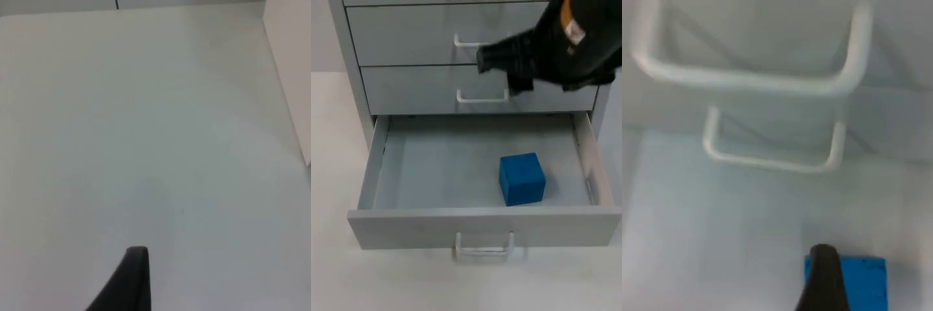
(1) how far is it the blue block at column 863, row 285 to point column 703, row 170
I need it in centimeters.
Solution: 16.4
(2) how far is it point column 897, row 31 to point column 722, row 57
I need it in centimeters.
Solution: 6.3
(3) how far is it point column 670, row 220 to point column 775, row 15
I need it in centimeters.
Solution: 24.1
